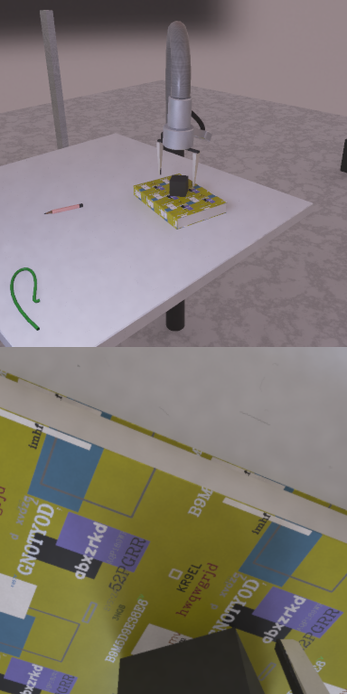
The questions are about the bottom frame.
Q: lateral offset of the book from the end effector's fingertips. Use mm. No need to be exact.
Right 9 millimetres.
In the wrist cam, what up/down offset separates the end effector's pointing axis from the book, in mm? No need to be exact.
Up 17 millimetres.
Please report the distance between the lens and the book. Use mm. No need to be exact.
About 136 millimetres.
